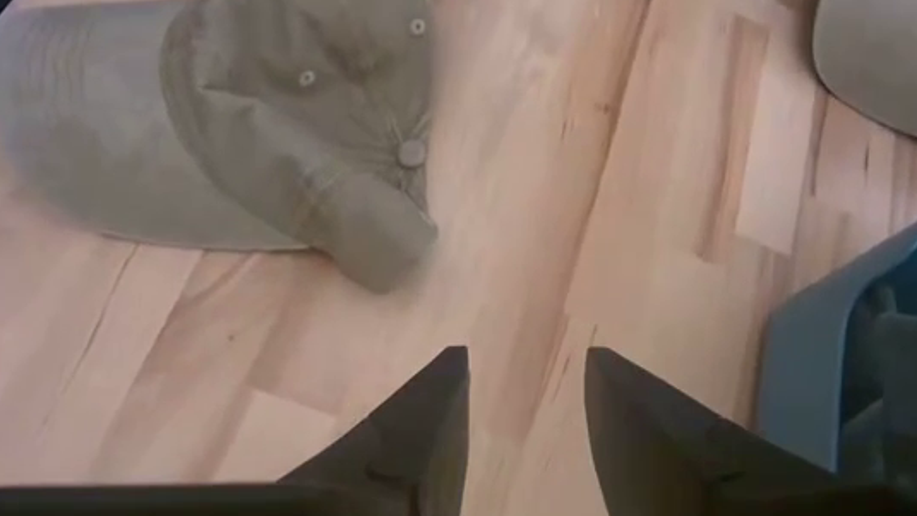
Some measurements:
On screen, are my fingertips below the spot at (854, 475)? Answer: no
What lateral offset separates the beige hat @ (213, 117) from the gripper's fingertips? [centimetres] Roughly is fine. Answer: left by 13
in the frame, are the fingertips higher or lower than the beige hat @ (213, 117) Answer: lower
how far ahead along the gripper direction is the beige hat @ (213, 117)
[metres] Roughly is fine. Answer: 0.16
